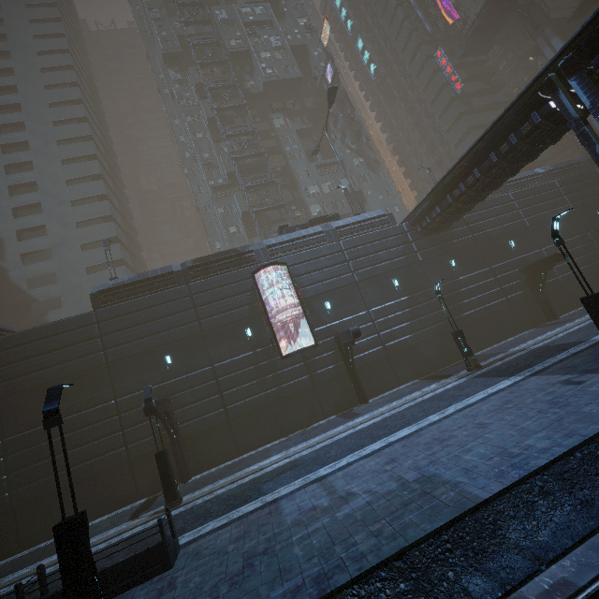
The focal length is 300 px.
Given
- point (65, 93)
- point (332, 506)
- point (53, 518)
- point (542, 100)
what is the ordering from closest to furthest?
point (332, 506) < point (542, 100) < point (53, 518) < point (65, 93)

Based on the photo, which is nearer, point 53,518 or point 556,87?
point 556,87

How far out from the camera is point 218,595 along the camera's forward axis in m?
6.36

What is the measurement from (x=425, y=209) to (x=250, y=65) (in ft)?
127

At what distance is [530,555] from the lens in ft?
17.9

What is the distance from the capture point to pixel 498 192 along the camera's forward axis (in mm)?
28844

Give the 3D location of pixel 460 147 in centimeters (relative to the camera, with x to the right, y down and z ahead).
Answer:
(2630, -2477, 4878)

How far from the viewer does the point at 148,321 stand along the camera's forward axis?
2005 centimetres

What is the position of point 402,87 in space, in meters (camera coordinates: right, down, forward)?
(19.40, -39.77, 56.19)

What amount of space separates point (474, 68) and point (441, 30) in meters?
9.24

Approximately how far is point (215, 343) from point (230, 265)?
5852mm

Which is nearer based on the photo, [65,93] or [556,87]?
[556,87]

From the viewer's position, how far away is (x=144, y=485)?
17.6 meters

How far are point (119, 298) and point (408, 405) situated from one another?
19.6 m

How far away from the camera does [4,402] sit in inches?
695

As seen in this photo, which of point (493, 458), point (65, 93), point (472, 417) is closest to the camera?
point (493, 458)

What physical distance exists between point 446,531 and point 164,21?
6335cm

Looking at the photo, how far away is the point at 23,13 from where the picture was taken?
42094 millimetres

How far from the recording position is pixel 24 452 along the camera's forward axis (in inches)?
669

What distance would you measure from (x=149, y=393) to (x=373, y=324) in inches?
614

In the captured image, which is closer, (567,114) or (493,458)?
(493,458)

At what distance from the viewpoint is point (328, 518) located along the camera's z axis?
775 cm

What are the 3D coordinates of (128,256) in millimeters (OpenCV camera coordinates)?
(-21529, -5368, 37750)
